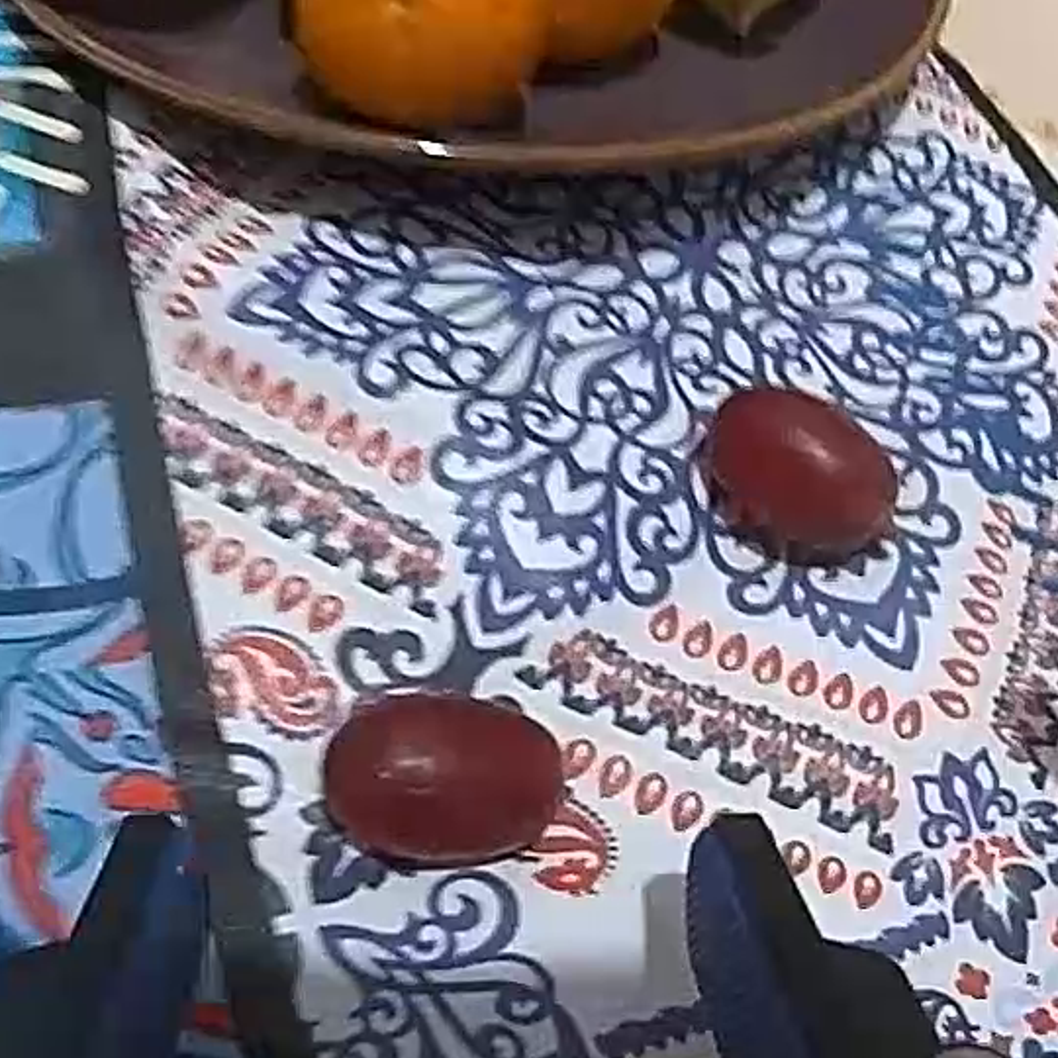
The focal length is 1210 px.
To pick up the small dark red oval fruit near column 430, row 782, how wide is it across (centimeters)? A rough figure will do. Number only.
2
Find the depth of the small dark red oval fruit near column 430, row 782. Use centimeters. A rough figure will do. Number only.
13
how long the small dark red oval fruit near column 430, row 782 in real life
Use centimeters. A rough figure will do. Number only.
3
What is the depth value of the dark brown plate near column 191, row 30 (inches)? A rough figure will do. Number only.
7
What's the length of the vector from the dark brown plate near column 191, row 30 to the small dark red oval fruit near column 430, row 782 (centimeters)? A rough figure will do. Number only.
13
